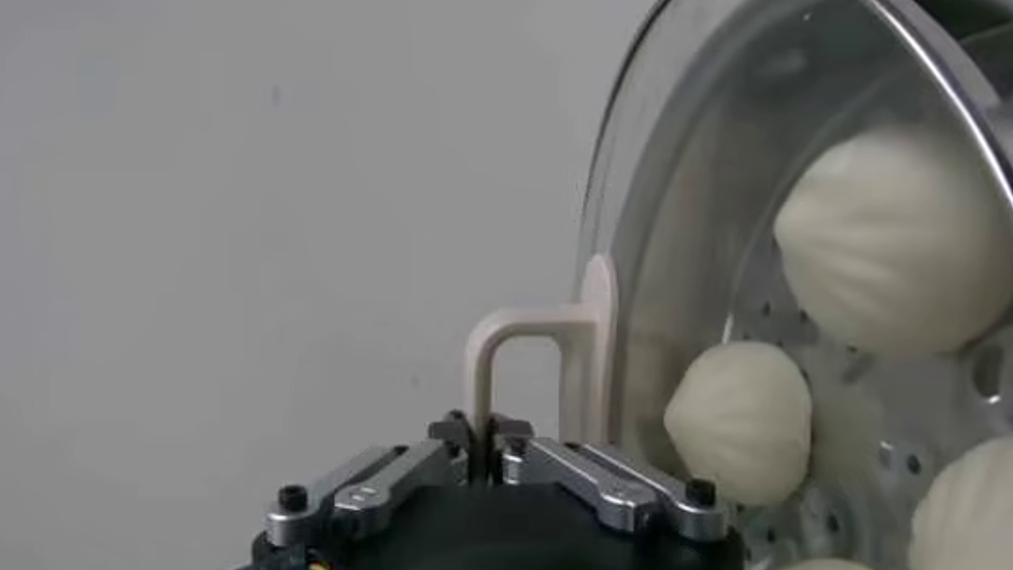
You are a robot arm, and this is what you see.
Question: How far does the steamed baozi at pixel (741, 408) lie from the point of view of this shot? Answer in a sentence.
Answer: The estimated depth of the steamed baozi at pixel (741, 408) from the camera is 27.3 centimeters.

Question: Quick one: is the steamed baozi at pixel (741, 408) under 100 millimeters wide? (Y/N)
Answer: Y

